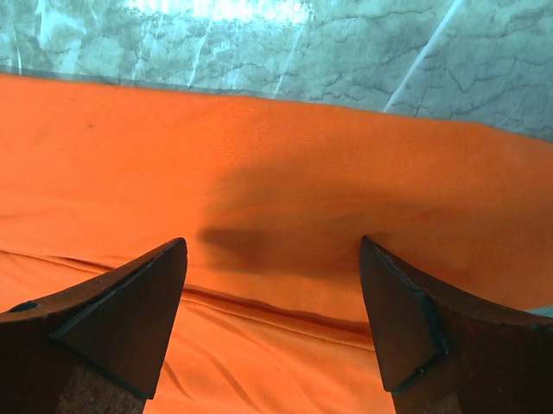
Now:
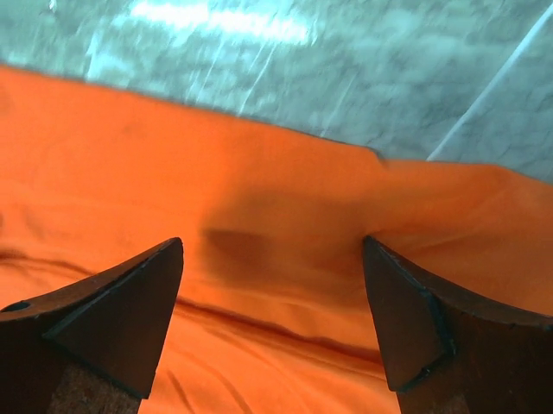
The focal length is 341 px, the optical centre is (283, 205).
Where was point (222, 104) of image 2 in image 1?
[176, 57]
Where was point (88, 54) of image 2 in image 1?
[38, 13]
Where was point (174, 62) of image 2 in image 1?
[125, 13]
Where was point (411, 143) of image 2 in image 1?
[372, 82]
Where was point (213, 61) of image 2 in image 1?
[163, 10]
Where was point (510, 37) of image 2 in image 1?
out of view
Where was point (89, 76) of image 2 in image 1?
[41, 38]
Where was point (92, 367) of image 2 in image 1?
on the gripper
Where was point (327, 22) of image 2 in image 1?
out of view
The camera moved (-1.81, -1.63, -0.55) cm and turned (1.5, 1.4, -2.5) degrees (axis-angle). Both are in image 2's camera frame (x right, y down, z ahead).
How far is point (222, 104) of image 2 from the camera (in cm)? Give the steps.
Match in image 1: (176, 57)
Lens distortion: small
With the camera's turn undone = (176, 57) rotated by (-1.5, -1.4, 2.5) degrees = (174, 62)
Parallax in x = 174 - 222 = -48 px
Pixels from centre = 174 - 283 = -109 px
Depth = (focal length * move right - pixels from centre * move ahead) / parallax = (341 * (-1.81) - (-109) * (-0.55)) / (-48) = (-617.21 - 59.95) / (-48) = -677.16 / (-48) = 14.1 cm
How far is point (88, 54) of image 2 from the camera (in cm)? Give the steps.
Match in image 1: (38, 13)
Lens distortion: small
With the camera's turn undone = (38, 13) rotated by (-1.5, -1.4, 2.5) degrees = (37, 11)
Parallax in x = 37 - 88 = -51 px
Pixels from centre = 37 - 283 = -246 px
Depth = (focal length * move right - pixels from centre * move ahead) / parallax = (341 * (-1.81) - (-246) * (-0.55)) / (-51) = (-617.21 - 135.3) / (-51) = -752.51 / (-51) = 14.8 cm
